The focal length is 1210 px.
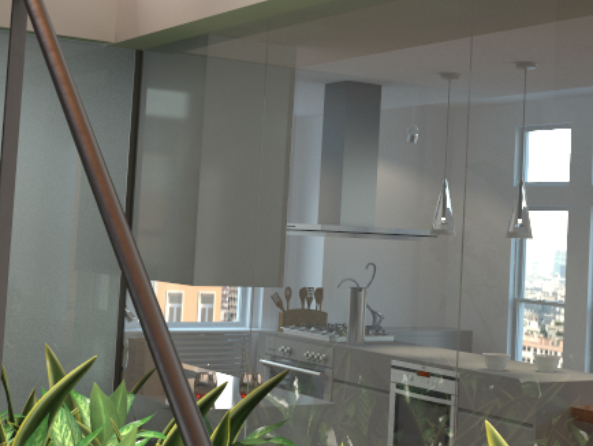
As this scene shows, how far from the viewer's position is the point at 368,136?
12.2 ft

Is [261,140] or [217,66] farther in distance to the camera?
[217,66]

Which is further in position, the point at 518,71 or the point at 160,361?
the point at 518,71

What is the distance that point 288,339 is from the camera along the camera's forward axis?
13.3ft

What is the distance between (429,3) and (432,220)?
63cm

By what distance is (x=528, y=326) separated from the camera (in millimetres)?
3010

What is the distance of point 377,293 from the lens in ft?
11.9

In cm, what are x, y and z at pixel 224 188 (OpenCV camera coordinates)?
(-26, -13, 455)

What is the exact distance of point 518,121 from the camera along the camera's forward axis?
308 cm

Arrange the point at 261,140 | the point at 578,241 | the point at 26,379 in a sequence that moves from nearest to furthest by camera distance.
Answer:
the point at 578,241 < the point at 261,140 < the point at 26,379

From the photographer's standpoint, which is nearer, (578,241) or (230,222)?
(578,241)

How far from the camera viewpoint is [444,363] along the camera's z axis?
3309 millimetres

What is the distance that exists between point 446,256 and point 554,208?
18.1 inches

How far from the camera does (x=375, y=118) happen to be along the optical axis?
3.68 metres

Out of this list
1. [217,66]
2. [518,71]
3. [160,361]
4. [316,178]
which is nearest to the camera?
[160,361]

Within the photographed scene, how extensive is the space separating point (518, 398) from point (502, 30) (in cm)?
96

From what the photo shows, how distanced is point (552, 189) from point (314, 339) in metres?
1.21

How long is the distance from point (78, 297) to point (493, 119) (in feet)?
8.49

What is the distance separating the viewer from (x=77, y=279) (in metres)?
5.24

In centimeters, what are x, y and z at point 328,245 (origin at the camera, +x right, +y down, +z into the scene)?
(10, 7, 388)

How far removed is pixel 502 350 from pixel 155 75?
255cm

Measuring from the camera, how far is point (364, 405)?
12.0ft

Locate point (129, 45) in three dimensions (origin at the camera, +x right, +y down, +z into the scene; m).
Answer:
(-0.71, -0.76, 5.25)
